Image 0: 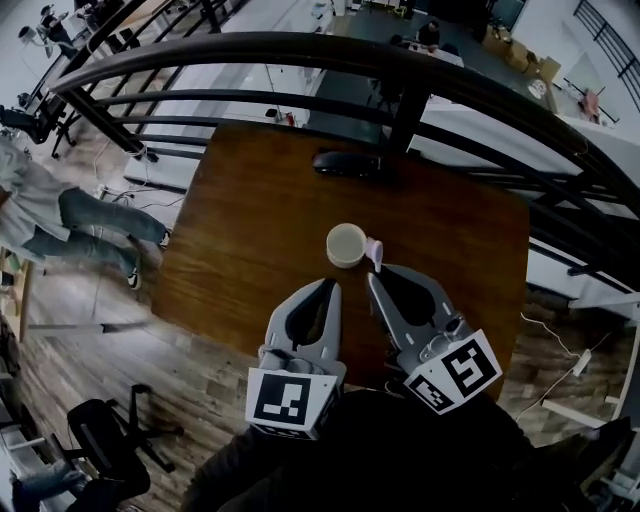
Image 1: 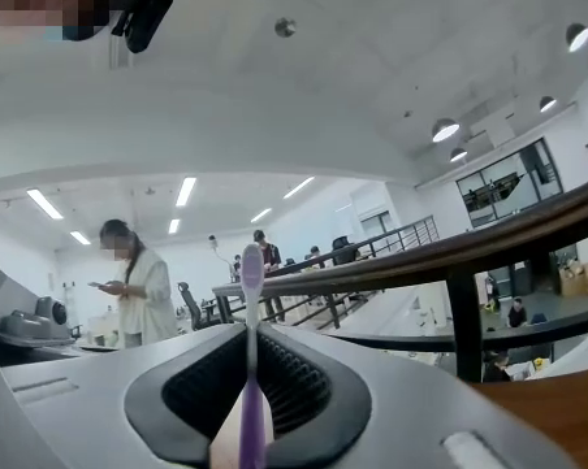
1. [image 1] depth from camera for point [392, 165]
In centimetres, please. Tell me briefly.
The depth of point [392, 165] is 407cm.
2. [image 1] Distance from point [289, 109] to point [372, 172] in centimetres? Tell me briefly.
Measured point to point, point [372, 172] and point [289, 109] are 192cm apart.
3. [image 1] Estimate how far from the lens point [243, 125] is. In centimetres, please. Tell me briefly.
In camera coordinates, point [243, 125] has a depth of 193cm.
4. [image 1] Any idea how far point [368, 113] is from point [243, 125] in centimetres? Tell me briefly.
Between point [368, 113] and point [243, 125], the distance is 278cm.
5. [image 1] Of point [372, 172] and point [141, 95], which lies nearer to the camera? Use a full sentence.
Between point [372, 172] and point [141, 95], the one that comes first in depth is point [141, 95].
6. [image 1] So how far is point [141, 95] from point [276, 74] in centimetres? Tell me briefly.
The Euclidean distance from point [141, 95] to point [276, 74] measures 176cm.
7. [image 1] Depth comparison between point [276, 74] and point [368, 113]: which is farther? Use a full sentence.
Comparing point [276, 74] with point [368, 113], the object at greater depth is point [368, 113].
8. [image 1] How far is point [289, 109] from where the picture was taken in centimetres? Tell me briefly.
The camera's distance to point [289, 109] comes out to 240cm.
